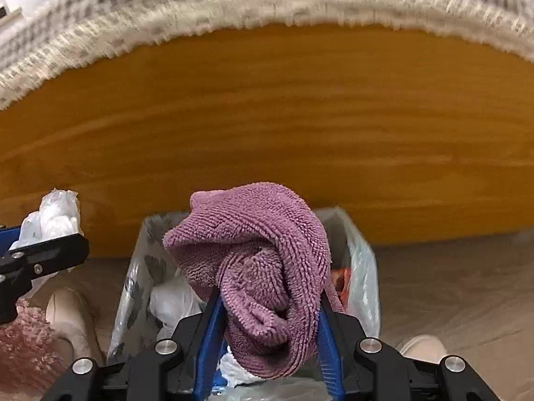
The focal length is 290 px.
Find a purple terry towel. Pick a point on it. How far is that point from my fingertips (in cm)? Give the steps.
Where the fingertips would meet: pixel (271, 298), depth ≈ 12.9 cm
Purple terry towel: pixel (254, 242), depth ≈ 10.0 cm
Ahead = object depth − fingertip depth = 10.0 − 12.9 = -2.9 cm
Right of the fingertips ≈ -0.6 cm
Down from the fingertips ≈ -2.9 cm
Total distance = √(ahead² + right² + down²) = √((-2.9)² + (-0.6)² + (-2.9)²) = 4.1 cm
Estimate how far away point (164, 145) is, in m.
0.24
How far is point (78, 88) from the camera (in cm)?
18.0
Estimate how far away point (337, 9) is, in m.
0.14
